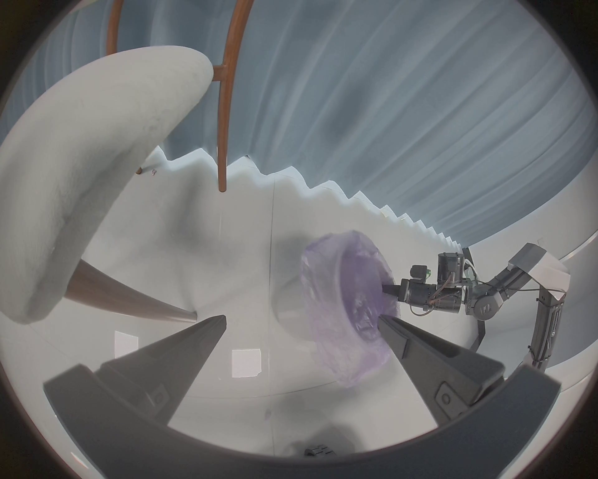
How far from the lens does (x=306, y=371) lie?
401mm

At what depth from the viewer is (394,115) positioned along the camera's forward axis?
0.422m

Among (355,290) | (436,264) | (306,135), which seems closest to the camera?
(355,290)

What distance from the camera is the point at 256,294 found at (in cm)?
44.6

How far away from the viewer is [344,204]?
2.494ft

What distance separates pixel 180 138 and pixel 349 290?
0.663m

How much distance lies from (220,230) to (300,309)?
0.350m

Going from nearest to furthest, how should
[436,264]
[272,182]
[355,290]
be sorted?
[355,290]
[272,182]
[436,264]

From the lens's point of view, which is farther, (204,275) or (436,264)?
(436,264)

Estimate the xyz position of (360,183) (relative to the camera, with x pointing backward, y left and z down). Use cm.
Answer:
(-66.0, -26.9, -24.6)

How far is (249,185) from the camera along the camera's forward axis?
58.0 cm

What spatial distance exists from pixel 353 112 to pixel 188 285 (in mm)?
680

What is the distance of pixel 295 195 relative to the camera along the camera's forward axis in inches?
25.68

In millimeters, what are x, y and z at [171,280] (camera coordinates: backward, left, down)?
(-361, 347, 111)

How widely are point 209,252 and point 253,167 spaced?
389 mm

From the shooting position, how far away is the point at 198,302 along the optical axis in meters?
0.374

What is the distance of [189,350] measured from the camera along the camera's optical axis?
5.6 centimetres

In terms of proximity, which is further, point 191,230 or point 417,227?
point 417,227

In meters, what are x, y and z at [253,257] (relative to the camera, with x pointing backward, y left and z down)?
(-0.486, 0.139, 0.055)

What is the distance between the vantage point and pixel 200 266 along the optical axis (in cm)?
41.0

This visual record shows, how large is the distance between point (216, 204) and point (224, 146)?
20.3 centimetres

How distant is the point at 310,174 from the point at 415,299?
554 mm

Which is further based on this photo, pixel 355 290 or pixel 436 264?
pixel 436 264
